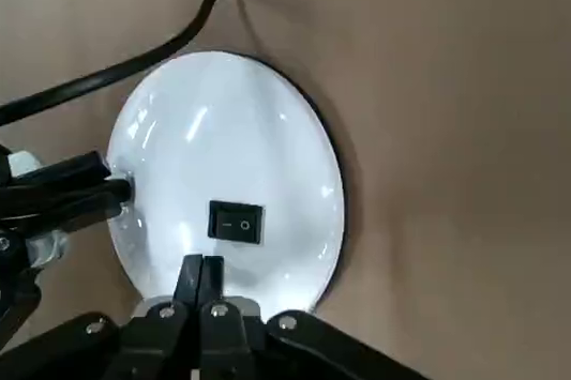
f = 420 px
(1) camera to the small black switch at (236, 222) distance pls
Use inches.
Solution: 7.2
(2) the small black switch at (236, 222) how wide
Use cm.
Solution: 1.8
